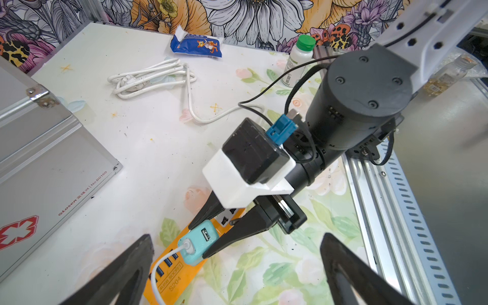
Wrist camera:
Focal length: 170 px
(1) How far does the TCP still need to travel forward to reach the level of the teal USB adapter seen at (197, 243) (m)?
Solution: 0.054 m
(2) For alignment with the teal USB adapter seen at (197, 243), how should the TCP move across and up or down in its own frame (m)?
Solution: Left: 0.043 m / down: 0.074 m
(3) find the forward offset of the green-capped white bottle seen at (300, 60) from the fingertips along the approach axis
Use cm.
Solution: 37.9 cm
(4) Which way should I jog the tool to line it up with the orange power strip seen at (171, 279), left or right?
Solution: Left
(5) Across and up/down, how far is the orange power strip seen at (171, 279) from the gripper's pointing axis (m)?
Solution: Left: 0.084 m / down: 0.146 m
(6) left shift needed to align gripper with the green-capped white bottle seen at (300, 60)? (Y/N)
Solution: N
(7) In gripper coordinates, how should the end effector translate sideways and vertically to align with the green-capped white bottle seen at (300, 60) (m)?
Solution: Right: 0.142 m / up: 0.077 m
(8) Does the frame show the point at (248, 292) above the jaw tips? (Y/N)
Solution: N
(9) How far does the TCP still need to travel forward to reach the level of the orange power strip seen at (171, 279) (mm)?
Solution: 58 mm
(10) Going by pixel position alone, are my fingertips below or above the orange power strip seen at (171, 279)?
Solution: Above
